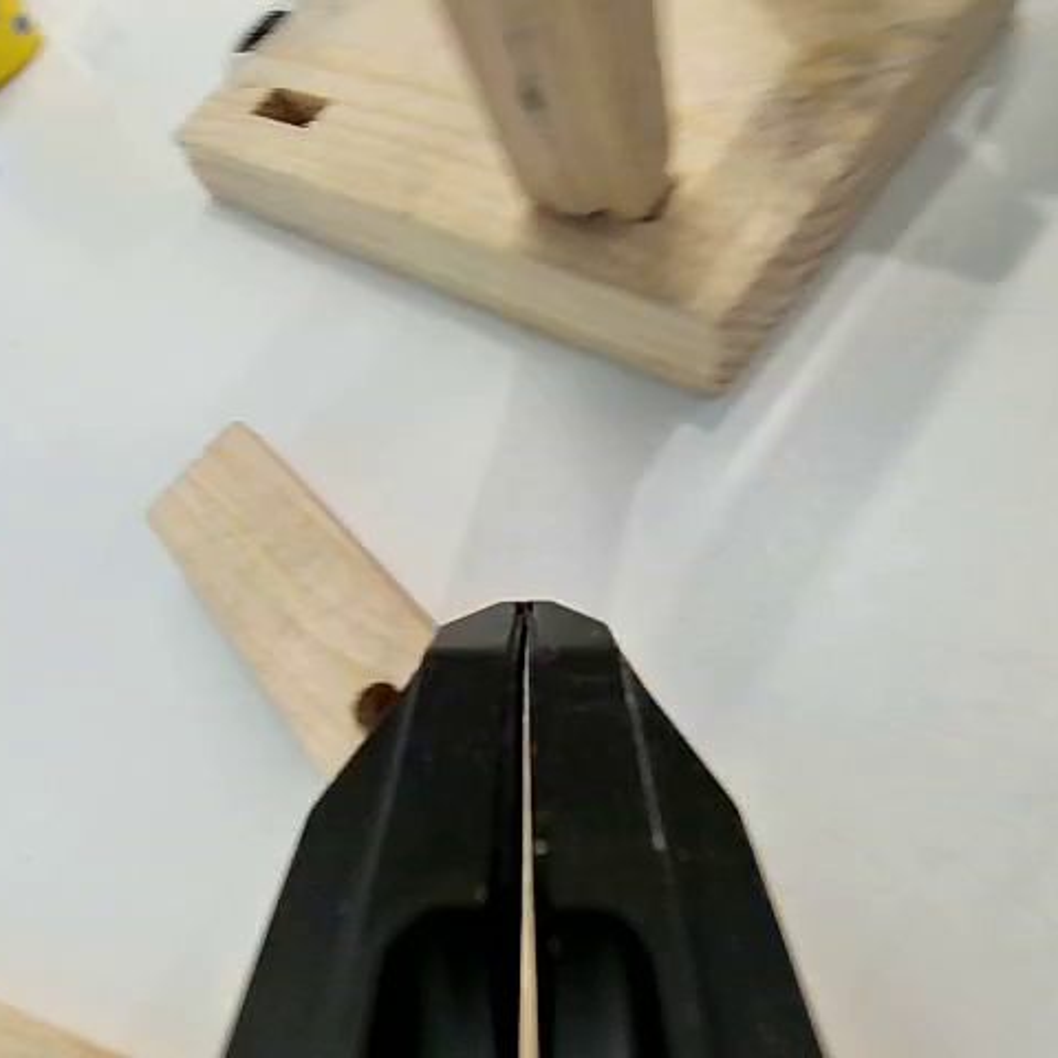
From this photo, how wide is the board near (322, 627) (centimetres)?
3.7 cm.

